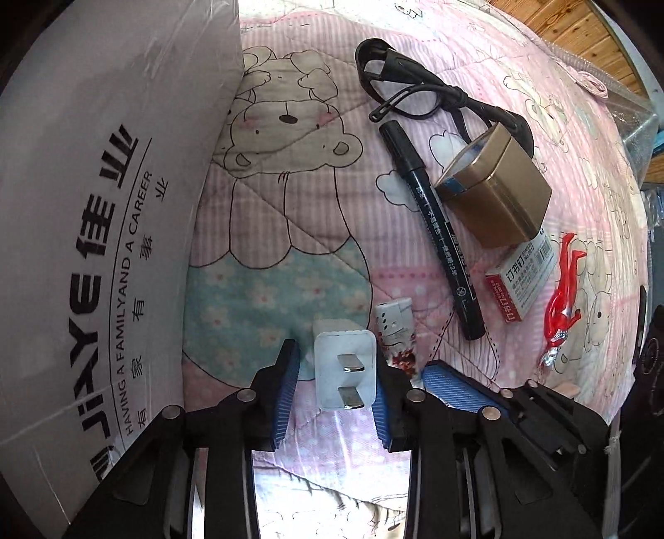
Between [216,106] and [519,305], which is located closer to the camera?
[216,106]

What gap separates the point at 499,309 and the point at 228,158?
0.186 m

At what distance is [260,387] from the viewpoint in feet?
0.277

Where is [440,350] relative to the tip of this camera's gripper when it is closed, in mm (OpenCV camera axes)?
(62, 5, 1)

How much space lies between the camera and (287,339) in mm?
119

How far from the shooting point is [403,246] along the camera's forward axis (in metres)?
0.129

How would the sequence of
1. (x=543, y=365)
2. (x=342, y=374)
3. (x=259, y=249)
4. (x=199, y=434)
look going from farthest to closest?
(x=543, y=365)
(x=259, y=249)
(x=342, y=374)
(x=199, y=434)

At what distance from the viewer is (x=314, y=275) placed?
4.81 inches

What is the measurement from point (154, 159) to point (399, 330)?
12.8 cm

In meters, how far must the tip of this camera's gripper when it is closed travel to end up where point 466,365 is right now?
0.084

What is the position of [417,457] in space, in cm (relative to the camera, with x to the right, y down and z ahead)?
(2.4, 4.9, 5.5)

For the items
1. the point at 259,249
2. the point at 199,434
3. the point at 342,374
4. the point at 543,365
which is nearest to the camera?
the point at 199,434

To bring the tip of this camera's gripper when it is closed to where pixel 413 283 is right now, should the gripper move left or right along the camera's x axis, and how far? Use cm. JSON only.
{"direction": "right", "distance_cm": 4.3}

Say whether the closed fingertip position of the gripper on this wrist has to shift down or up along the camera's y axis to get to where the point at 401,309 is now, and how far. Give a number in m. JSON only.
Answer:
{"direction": "up", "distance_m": 0.020}

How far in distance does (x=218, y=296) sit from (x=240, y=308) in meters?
0.013

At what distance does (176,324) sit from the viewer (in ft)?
0.335

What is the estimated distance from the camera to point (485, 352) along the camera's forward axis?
0.138 metres

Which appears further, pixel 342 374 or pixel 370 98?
pixel 370 98

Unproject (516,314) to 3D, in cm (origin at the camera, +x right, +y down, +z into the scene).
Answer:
(11.4, 2.1, 12.7)

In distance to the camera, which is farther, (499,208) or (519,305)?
(519,305)

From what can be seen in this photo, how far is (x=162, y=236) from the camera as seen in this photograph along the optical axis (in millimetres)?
76

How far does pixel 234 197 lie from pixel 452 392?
150 mm

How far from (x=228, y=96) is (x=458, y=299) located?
0.171 m

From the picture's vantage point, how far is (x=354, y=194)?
0.414 feet

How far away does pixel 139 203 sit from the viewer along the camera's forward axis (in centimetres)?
5.4

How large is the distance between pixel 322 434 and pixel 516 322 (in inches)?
5.79

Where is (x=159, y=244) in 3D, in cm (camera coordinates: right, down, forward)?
(-6.2, -1.3, 7.6)
